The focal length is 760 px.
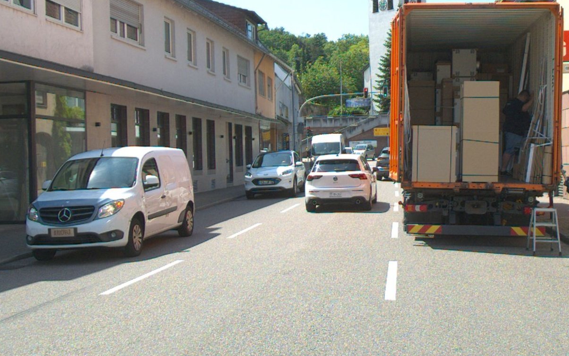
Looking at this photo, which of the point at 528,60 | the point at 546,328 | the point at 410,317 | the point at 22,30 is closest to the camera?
the point at 546,328

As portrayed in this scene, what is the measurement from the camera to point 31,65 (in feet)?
51.0

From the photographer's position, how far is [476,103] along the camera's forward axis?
41.0 feet

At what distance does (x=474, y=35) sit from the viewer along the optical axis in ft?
52.9

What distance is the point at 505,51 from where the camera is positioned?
62.2ft

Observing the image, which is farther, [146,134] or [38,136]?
[146,134]

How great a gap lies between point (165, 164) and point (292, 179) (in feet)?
44.0

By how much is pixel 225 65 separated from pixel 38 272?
81.1ft

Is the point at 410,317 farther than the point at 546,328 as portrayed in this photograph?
Yes

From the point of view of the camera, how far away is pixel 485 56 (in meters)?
19.5

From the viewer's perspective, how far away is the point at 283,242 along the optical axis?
13.3 metres

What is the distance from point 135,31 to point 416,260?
55.0ft

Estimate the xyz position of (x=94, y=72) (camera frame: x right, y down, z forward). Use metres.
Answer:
(-5.25, -2.79, 21.35)

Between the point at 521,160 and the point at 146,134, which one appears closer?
the point at 521,160

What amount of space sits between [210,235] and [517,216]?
6.14 metres

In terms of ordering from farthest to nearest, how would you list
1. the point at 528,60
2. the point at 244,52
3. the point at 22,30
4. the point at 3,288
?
the point at 244,52 → the point at 22,30 → the point at 528,60 → the point at 3,288

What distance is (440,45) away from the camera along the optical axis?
1821cm

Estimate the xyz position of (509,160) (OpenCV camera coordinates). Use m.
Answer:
(4.42, -0.33, 14.70)

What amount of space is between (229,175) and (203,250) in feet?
73.9

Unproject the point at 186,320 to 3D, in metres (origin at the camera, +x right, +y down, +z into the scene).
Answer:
(-0.90, 1.26, 7.17)

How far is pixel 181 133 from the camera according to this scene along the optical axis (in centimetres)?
2906

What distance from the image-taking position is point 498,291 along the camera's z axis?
851 centimetres

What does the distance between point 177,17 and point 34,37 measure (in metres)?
11.0
